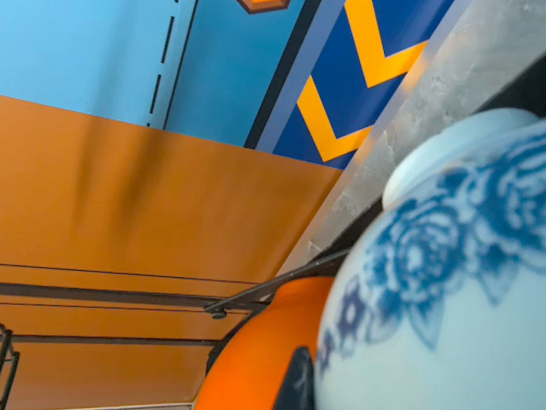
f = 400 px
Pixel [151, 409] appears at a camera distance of 787 mm.
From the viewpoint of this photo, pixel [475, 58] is 201 mm away.
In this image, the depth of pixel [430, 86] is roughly 236 mm.
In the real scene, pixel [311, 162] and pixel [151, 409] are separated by 603 mm, point to point.
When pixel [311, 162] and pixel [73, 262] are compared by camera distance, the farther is pixel [73, 262].
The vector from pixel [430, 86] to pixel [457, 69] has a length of 24 mm.
